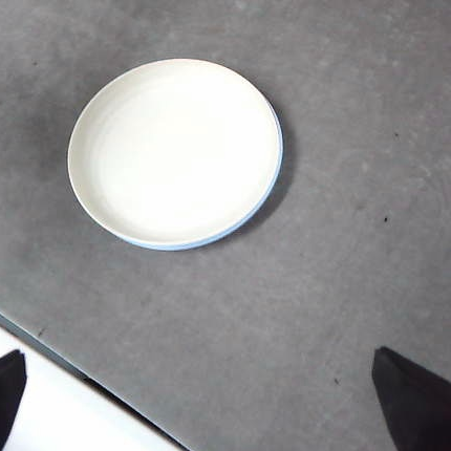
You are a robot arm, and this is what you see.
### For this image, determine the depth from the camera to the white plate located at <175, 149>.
about 47.4 centimetres

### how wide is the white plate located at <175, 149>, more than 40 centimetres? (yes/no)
no

